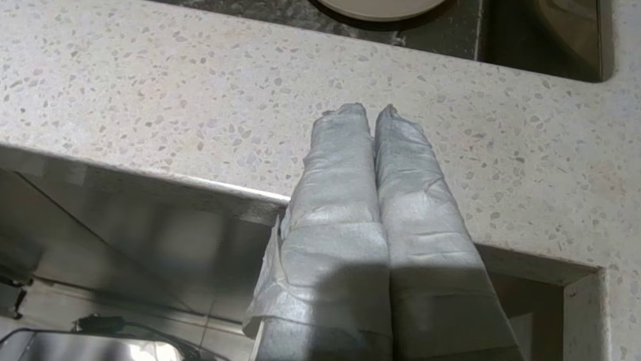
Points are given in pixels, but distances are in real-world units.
Between the spot at pixel x=3, y=139 and the spot at pixel x=231, y=95, the distance is 0.095m.
The depth at the spot at pixel x=246, y=168 is 0.205m.
With the spot at pixel x=231, y=95 set to zero depth, the spot at pixel x=465, y=42 sits at 0.259m.
The depth at the spot at pixel x=446, y=25 is 0.486m.
Going straight from the spot at pixel x=635, y=206 to the spot at pixel x=465, y=42 covers 0.303m.
